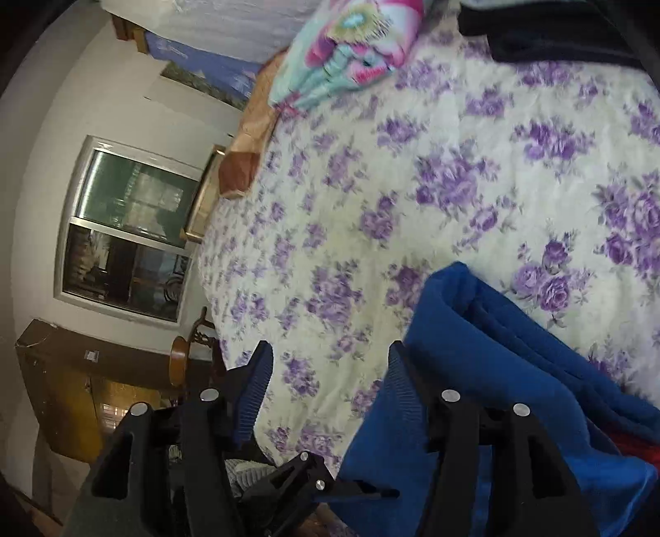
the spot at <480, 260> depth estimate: 0.15 metres.
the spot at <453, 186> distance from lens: 0.18 metres.
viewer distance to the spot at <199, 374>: 1.60 metres.
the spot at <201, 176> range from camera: 1.45 metres.
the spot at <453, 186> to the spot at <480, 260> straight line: 0.07 metres.
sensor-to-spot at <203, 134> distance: 1.32 metres.
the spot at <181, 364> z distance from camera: 1.35 metres.
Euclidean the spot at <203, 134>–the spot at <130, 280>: 1.23 metres.
